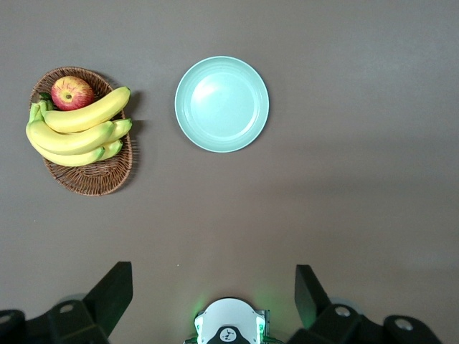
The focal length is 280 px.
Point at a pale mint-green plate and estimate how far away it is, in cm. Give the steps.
Location: (223, 104)
Edge pixels: (188, 138), (255, 70)
Span in pixels = sqrt((255 - 188)^2 + (138 - 70)^2) = 95 px
Physical span ≈ 19.9 cm
Distance from the camera = focal length * physical span / span in pixels = 280 * 19.9 / 95 = 58.7 cm
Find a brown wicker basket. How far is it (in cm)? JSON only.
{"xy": [87, 183], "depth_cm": 64.4}
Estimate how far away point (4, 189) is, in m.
0.670
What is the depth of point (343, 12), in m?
0.559
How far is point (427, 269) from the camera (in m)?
0.703
